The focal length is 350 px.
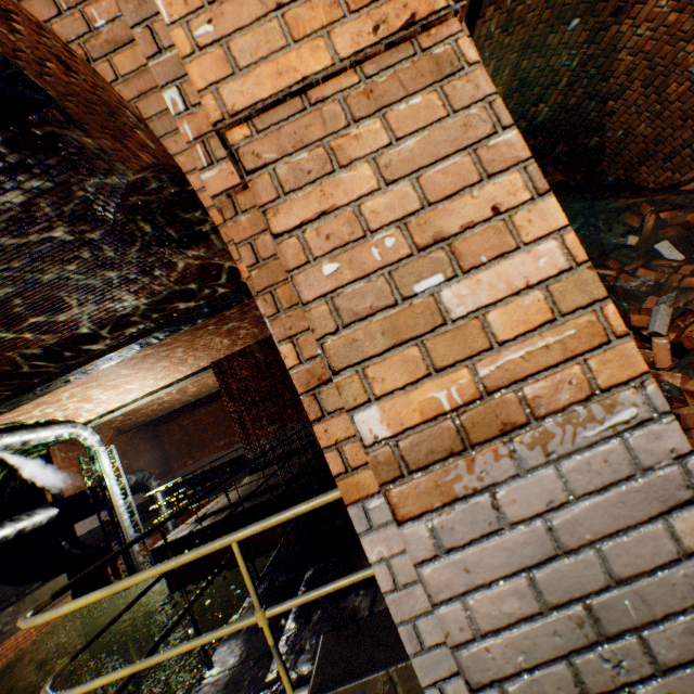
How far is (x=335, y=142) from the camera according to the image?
88cm

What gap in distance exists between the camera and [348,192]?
870mm

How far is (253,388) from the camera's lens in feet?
38.2

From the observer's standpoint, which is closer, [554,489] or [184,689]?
[554,489]

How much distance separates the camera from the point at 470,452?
79 centimetres

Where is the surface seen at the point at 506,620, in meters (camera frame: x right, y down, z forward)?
(0.35, 0.60, 0.76)

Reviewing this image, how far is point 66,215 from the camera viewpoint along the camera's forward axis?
12.6ft

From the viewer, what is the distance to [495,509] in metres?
0.78

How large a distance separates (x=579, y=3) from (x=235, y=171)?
4.98 m

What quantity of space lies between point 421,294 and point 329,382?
446 millimetres

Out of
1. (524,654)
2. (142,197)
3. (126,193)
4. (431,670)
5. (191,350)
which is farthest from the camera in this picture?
(191,350)

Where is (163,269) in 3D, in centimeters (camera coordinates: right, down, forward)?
(-299, -126, 564)

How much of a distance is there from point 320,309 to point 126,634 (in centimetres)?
1750

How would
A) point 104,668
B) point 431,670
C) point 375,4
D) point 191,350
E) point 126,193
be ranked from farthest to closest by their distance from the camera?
point 104,668
point 191,350
point 126,193
point 431,670
point 375,4

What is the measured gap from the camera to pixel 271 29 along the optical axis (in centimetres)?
88

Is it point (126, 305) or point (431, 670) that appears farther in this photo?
point (126, 305)

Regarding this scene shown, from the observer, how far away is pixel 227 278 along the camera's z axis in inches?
255

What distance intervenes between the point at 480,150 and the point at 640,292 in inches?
162

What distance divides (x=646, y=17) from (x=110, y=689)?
19.8m

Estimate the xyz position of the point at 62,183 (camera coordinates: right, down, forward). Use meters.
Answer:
(-2.75, -1.58, 3.36)

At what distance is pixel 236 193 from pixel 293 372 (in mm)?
651

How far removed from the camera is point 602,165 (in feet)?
18.8

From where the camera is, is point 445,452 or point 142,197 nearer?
point 445,452
